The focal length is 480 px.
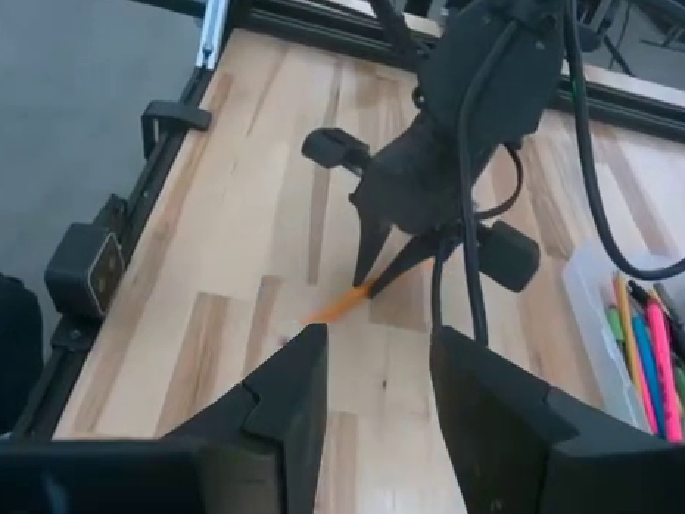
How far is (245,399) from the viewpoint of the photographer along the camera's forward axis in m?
0.069

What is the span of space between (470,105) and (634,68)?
3475 millimetres

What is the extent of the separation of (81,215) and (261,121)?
109.3cm

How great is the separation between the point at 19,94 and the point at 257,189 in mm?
1635

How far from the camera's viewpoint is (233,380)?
312 millimetres

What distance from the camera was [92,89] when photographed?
170.6 cm

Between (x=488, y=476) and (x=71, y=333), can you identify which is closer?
(x=488, y=476)

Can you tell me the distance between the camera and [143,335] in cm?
31.6

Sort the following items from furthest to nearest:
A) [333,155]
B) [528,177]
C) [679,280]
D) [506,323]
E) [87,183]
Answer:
[87,183] > [528,177] > [679,280] > [506,323] > [333,155]

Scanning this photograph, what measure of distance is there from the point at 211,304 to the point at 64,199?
50.29 inches

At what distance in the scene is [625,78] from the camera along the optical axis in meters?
0.767

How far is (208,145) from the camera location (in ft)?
1.476

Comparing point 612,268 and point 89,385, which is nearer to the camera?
point 89,385

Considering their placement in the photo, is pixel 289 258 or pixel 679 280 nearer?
pixel 289 258

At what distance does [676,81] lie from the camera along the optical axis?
9.939ft

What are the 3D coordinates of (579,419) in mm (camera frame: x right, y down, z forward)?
(32, 22, 64)

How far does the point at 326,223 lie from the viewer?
423mm

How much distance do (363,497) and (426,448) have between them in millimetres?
55

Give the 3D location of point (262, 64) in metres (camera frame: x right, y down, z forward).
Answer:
(-0.094, -0.227, 0.561)

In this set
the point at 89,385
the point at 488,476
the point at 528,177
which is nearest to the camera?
the point at 488,476

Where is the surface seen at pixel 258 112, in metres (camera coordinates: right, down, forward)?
(-0.088, -0.151, 0.500)

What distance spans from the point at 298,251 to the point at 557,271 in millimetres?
248

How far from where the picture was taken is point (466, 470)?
0.085 m
